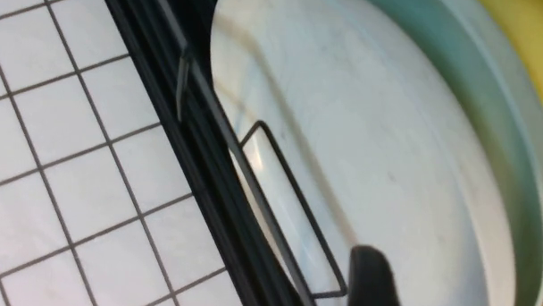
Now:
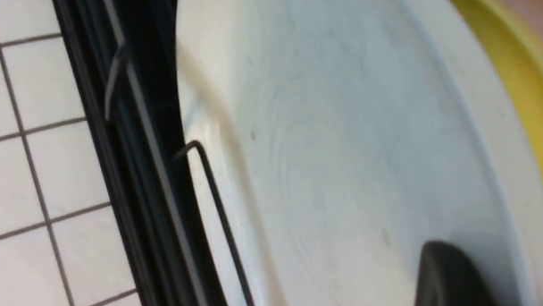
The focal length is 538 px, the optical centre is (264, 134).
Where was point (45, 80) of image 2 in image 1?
[121, 94]
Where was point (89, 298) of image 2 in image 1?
[184, 279]
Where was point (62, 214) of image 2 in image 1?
[151, 208]
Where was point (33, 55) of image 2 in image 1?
[108, 75]
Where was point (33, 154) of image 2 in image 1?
[120, 159]
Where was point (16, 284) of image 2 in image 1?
[121, 272]
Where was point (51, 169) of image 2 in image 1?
[137, 170]
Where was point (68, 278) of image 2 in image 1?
[164, 263]
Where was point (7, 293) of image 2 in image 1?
[114, 281]
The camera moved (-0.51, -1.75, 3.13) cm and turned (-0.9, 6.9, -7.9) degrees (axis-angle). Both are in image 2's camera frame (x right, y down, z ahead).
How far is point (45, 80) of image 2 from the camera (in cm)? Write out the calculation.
Match in image 1: (121, 94)
Lens distortion: small
Corrected for the turn = (121, 94) rotated by (0.9, -6.9, 7.9) degrees = (57, 59)
Parallax in y = 59 - 80 = -21 px
Pixels from centre = 59 - 134 = -75 px
Depth = (focal length * move down - pixels from centre * move ahead) / parallax = (538 * (-1.75) - (-75) * 3.13) / (-21) = (-941.5 - (-234.75)) / (-21) = -706.75 / (-21) = 33.7 cm
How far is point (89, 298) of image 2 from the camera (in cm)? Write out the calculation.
Match in image 1: (184, 279)
Lens distortion: small
Corrected for the turn = (184, 279) rotated by (0.9, -6.9, 7.9) degrees = (98, 257)
Parallax in y = 257 - 298 = -41 px
Pixels from centre = 257 - 134 = 123 px
Depth = (focal length * move down - pixels from centre * move ahead) / parallax = (538 * (-1.75) - 123 * 3.13) / (-41) = (-941.5 - 384.99) / (-41) = -1326.49 / (-41) = 32.4 cm
